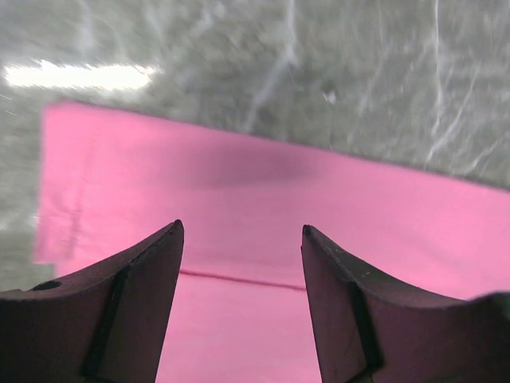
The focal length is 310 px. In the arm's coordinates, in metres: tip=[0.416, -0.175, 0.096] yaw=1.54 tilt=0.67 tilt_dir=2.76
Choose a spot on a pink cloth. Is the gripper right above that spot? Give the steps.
Pink cloth: pixel (124, 173)
Where the gripper would land: (217, 191)
Error right in the image ≈ -0.062 m
Error up in the image ≈ 0.016 m
Image right, in the arm's axes = (cos(yaw), sin(yaw)) = (cos(1.54), sin(1.54)) = (0.031, 1.000)
Image up, in the arm's axes = (-sin(yaw), cos(yaw)) = (-1.000, 0.031)
Move = error right × image right + error up × image up = -0.062 × (0.031, 1.000) + 0.016 × (-1.000, 0.031) = (-0.018, -0.062) m
New position = tip + move = (0.416, -0.175) + (-0.018, -0.062) = (0.398, -0.237) m
Distance to move = √((-0.018)² + (-0.062)²) = 0.065 m
Lined up (within 0.02 m)? 0.065 ≥ 0.02, so no
